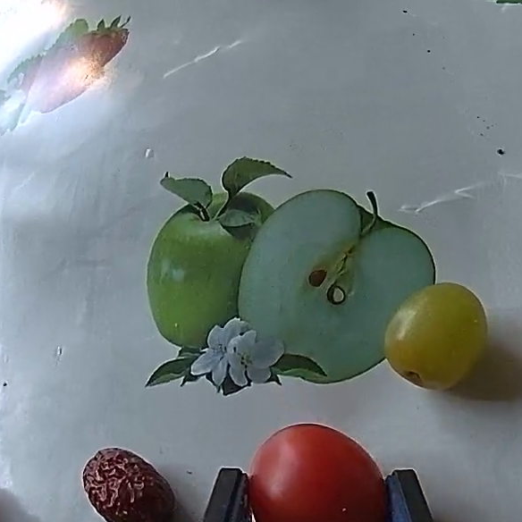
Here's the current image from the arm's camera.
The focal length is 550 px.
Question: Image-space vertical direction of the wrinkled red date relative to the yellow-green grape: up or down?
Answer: Down

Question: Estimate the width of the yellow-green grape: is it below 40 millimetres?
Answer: Yep

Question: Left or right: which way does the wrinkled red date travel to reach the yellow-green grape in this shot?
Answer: Right

